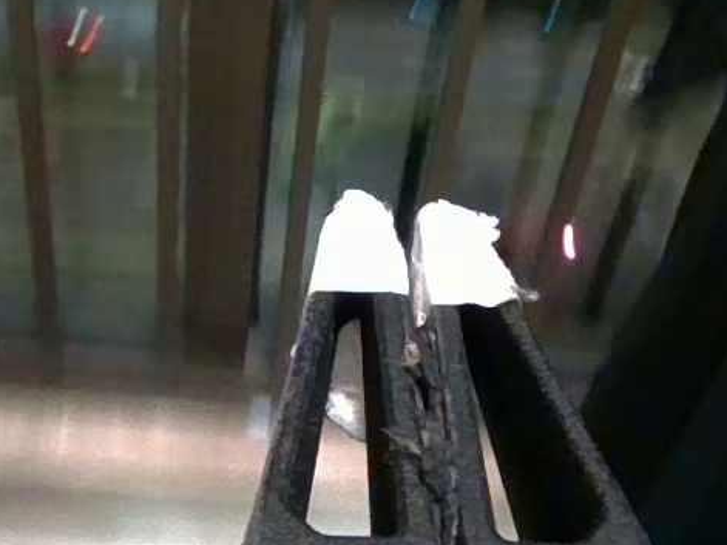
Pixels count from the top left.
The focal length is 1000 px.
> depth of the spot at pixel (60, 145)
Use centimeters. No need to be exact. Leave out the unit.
100
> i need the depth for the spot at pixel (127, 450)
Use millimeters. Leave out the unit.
1113
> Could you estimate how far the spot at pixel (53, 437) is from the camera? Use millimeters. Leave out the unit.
1112
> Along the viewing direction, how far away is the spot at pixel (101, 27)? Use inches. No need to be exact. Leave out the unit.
36
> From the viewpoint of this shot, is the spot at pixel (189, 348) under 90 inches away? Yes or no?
Yes.
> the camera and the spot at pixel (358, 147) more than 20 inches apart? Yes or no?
Yes.
